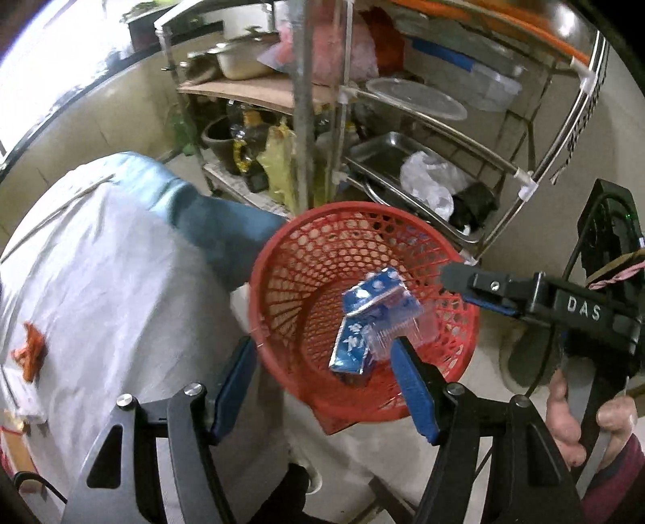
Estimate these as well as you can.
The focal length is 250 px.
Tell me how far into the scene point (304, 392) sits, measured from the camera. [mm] That's 189mm.
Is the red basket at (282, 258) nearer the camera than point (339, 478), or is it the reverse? The red basket at (282, 258) is closest.
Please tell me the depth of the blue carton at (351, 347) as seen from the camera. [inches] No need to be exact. The depth is 11in.
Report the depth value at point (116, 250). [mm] Its depth is about 191mm.
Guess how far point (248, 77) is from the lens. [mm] Roughly 472mm.
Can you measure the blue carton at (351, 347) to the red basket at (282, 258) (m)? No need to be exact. It comes to 0.13m.
